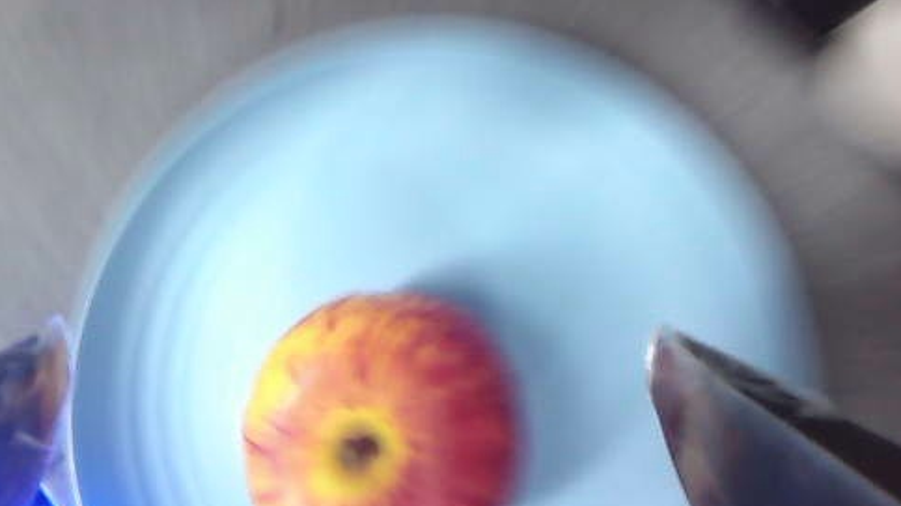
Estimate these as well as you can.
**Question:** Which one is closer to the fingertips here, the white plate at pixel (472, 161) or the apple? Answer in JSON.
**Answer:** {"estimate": "apple"}

